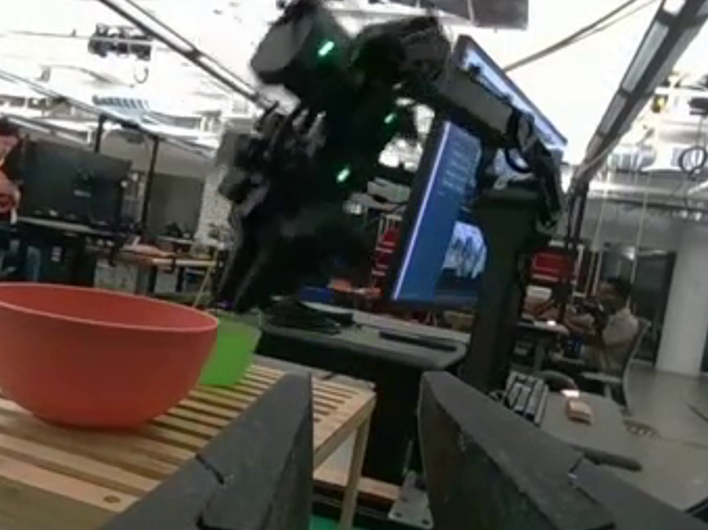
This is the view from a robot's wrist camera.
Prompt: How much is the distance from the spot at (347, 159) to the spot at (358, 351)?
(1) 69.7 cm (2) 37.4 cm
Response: 1

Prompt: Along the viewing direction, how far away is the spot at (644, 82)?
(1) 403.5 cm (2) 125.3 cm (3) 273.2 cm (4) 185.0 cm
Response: 1

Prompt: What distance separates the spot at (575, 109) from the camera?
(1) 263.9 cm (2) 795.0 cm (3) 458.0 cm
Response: 3

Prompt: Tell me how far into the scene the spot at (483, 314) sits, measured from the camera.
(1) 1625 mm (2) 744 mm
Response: 2

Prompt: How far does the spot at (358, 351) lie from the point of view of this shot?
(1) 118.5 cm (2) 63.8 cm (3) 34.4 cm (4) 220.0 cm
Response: 1

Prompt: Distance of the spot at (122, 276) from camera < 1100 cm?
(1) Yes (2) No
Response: 1

